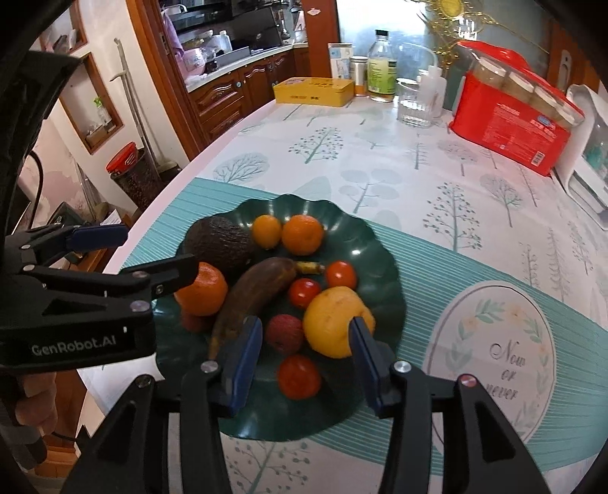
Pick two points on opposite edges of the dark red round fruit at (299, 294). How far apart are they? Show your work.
Physical span ≈ 2.6 cm
Opposite edges: (291, 303), (313, 280)
Span in pixels = √((313 − 291)² + (303 − 280)²) = 32 px
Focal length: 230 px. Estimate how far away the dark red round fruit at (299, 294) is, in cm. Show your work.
Depth = focal length × physical span ÷ span in pixels = 230 × 2.6 ÷ 32 = 18.7 cm
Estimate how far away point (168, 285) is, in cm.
10.1
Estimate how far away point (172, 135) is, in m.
1.01
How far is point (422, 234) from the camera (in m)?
0.24
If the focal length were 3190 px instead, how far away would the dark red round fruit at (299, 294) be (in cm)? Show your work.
Depth = focal length × physical span ÷ span in pixels = 3190 × 2.6 ÷ 32 = 259.2 cm
